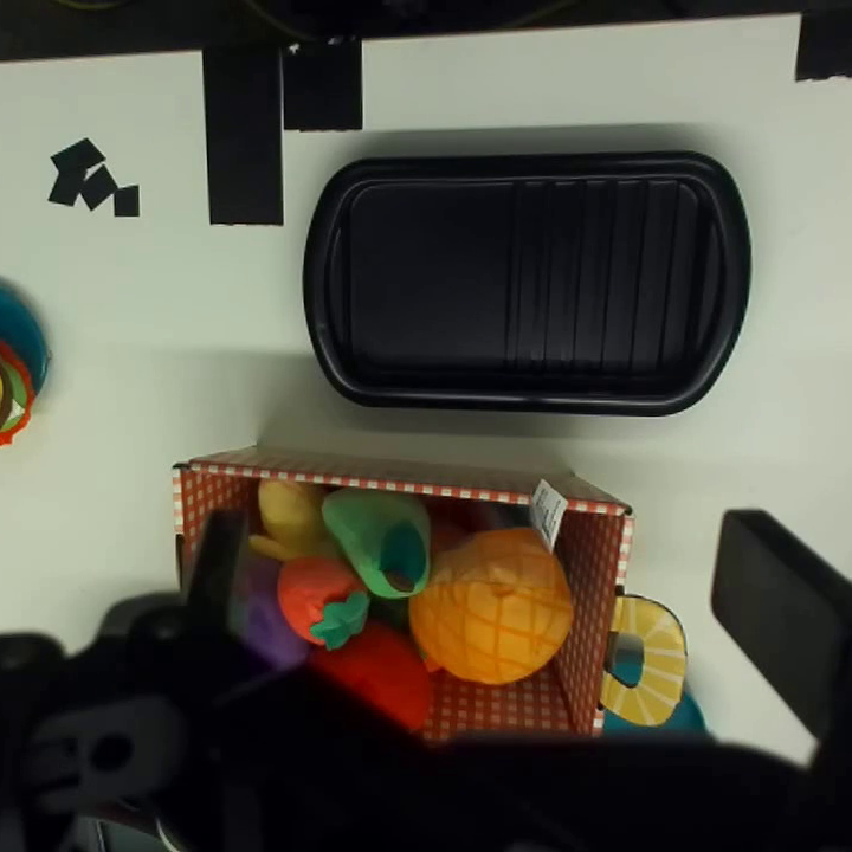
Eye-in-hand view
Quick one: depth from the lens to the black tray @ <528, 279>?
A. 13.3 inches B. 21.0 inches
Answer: B
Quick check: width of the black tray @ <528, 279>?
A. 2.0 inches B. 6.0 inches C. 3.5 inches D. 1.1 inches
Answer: B
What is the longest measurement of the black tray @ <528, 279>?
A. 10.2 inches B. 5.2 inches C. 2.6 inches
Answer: A
